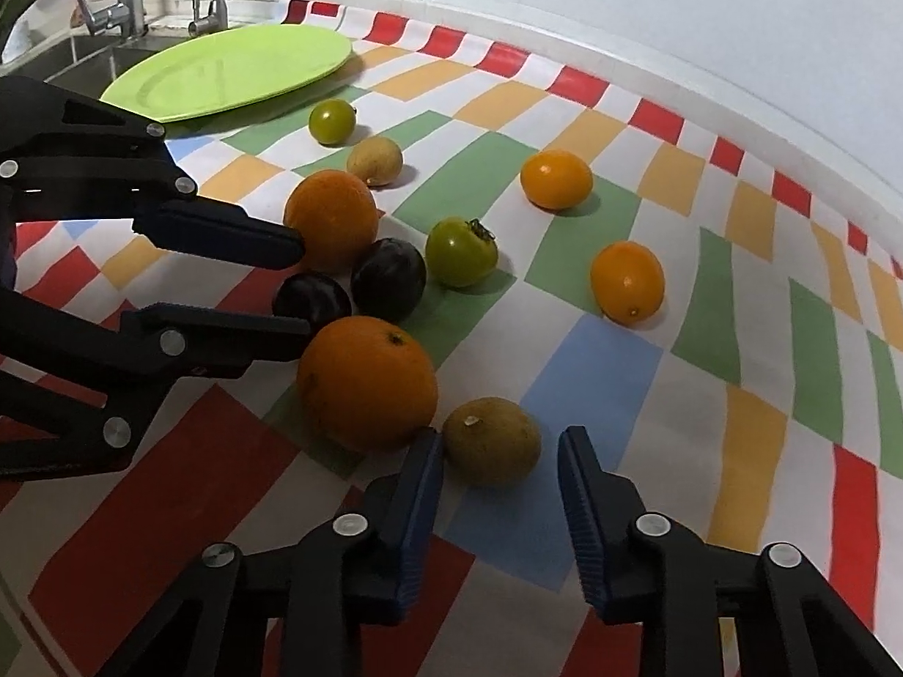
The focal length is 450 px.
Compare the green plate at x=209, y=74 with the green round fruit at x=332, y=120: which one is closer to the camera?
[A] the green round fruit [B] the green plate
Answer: A
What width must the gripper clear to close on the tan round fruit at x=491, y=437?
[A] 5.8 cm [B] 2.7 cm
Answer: B
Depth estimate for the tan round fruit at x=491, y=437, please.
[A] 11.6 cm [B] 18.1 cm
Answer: A
